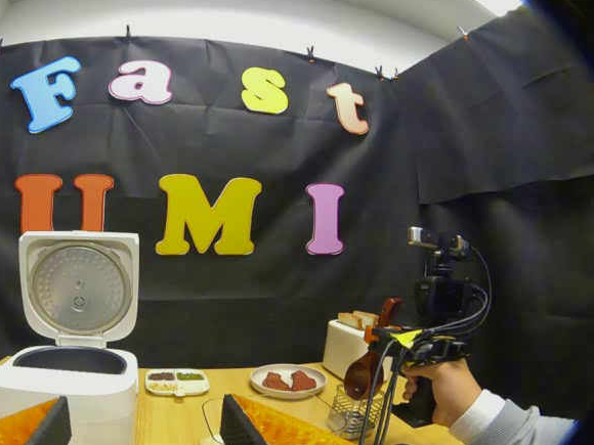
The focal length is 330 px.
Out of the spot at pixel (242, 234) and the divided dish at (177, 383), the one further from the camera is the spot at pixel (242, 234).
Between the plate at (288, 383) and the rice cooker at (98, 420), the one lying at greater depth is the plate.
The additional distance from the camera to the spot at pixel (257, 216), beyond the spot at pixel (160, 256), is 0.153 meters.
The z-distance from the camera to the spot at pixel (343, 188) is 1.280 meters.
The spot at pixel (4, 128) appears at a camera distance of 0.742 meters.
